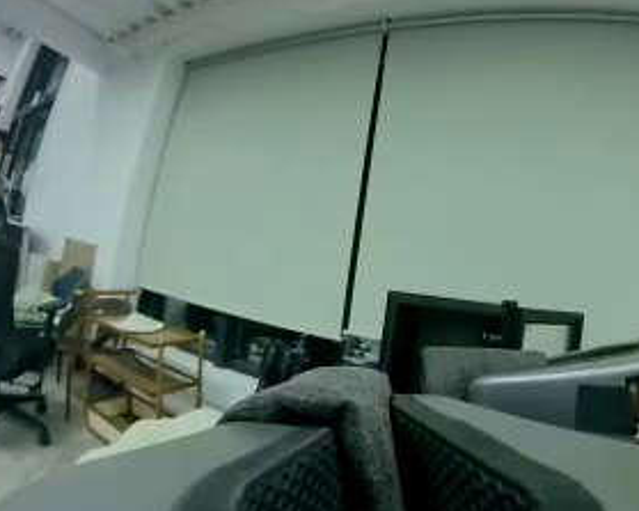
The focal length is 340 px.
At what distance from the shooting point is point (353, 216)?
172.9 cm

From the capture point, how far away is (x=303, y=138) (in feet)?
6.340

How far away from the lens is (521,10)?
4.484ft

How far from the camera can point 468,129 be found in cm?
149.4

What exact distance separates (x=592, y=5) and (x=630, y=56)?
33.6cm

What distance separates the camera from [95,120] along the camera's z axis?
2.864 metres

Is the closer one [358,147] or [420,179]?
[420,179]

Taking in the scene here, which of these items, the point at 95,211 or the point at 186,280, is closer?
the point at 186,280

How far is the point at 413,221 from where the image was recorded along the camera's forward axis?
158.3 centimetres

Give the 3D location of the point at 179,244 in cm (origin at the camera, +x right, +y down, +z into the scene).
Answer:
(-95.0, -6.9, 232.6)

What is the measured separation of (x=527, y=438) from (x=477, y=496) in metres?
0.019

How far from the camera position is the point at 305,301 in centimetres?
180.9

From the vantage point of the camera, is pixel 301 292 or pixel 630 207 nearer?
pixel 630 207

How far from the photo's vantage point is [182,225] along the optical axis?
2336 millimetres

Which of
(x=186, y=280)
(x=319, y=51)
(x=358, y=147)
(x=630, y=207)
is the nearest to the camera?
(x=630, y=207)

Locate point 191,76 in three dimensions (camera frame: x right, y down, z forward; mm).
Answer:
(-1068, -1407, 2553)

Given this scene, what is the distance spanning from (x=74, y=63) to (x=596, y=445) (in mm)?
5124

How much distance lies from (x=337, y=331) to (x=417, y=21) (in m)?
1.758

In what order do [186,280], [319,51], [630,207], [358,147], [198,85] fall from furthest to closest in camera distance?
[198,85], [186,280], [319,51], [358,147], [630,207]

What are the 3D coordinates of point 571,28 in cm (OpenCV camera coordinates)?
(125.7, -116.5, 126.2)

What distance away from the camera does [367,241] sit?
168.3cm

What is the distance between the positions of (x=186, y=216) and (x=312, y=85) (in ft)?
3.926

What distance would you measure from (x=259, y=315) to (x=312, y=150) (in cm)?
96.7
